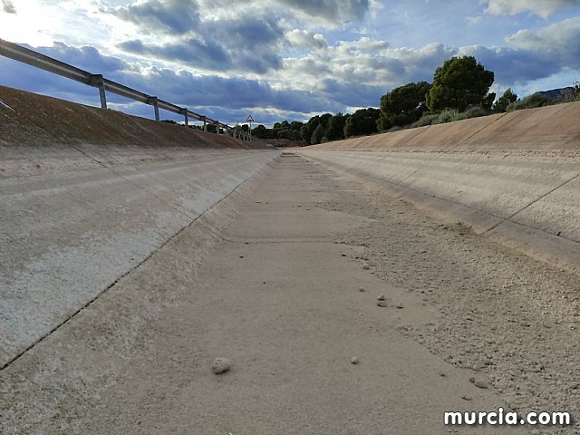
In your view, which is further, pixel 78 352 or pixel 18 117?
pixel 18 117

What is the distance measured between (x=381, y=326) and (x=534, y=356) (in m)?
0.91

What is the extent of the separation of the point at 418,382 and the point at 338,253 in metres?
2.29

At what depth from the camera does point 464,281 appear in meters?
3.32

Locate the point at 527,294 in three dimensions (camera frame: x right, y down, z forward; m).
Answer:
(2.01, 0.65, 2.98)

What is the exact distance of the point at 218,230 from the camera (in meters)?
4.90

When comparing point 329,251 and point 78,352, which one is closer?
point 78,352

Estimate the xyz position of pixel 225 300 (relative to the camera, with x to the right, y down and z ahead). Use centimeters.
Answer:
(-52, 67, 284)

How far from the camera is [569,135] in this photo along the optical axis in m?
5.49

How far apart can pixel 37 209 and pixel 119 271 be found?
864 millimetres

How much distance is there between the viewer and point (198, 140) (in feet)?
54.8

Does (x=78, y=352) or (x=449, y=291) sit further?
(x=449, y=291)

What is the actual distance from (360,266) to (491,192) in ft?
9.82

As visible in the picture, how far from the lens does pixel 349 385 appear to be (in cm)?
186

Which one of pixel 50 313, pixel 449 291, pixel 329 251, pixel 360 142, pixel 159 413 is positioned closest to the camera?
pixel 159 413

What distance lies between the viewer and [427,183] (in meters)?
7.86

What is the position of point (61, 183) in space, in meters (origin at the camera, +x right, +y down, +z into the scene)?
(-2.31, -0.34, 3.56)

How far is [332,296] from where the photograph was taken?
2.97 metres

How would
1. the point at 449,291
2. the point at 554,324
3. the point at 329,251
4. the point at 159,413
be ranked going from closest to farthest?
the point at 159,413 < the point at 554,324 < the point at 449,291 < the point at 329,251

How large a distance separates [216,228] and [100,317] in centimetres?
282

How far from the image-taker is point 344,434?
154 cm

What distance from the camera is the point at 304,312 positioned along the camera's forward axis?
8.77 ft

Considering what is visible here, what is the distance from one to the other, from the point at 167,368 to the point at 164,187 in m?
3.75
